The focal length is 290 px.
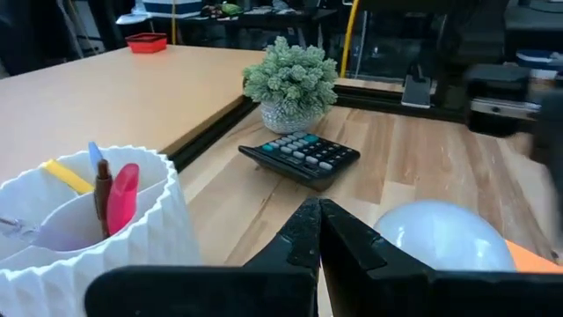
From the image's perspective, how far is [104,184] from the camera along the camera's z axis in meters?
0.173

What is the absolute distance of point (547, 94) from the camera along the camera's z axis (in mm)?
161

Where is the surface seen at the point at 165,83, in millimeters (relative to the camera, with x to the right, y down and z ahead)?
(-316, -209, 759)

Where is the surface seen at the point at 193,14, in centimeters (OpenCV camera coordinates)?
(-70.2, -113.3, 218.2)

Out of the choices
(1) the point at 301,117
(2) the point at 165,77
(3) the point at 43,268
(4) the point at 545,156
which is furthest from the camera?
(2) the point at 165,77

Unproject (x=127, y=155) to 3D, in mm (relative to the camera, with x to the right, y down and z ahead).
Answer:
(-120, -5, 217)

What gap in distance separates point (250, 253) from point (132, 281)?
26.3cm

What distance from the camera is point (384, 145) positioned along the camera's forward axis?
0.457 metres

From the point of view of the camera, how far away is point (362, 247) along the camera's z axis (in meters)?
0.066

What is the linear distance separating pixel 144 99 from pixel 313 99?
0.444 metres

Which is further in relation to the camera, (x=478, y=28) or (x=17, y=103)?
(x=17, y=103)

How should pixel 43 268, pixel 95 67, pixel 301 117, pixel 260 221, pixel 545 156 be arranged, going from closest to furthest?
pixel 43 268 < pixel 545 156 < pixel 260 221 < pixel 301 117 < pixel 95 67

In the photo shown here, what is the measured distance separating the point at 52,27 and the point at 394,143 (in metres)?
4.558

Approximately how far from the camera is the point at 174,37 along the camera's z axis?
7.311ft

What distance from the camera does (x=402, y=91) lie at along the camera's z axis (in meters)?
0.626

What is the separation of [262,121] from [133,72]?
1.820 ft

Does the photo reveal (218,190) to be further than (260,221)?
Yes

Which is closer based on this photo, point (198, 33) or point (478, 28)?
point (478, 28)

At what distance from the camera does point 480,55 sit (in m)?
0.447

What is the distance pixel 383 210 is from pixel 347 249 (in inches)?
11.29

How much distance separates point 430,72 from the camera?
62.9 cm

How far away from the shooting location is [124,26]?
7.560 ft

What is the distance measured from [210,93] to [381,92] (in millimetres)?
394
